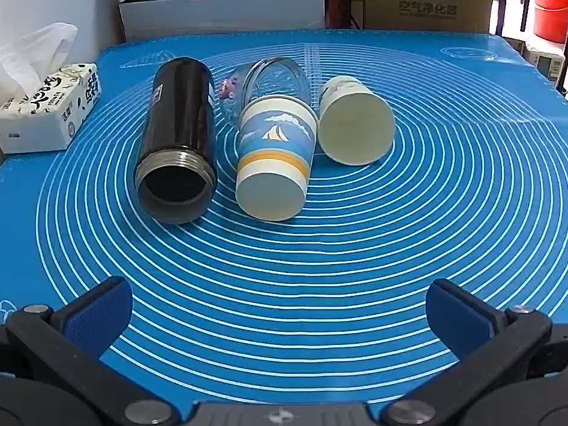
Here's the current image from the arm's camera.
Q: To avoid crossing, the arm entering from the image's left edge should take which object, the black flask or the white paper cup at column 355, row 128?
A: the black flask
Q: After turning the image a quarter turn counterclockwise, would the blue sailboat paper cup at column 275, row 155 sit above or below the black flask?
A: above
